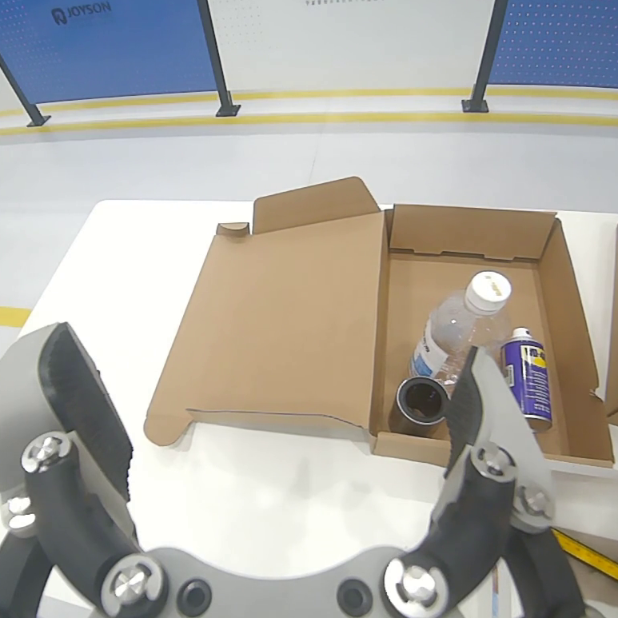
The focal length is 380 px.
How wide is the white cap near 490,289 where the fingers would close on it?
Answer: ~2.9 centimetres
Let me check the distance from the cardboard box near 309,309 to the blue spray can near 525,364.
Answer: ~24.3 centimetres
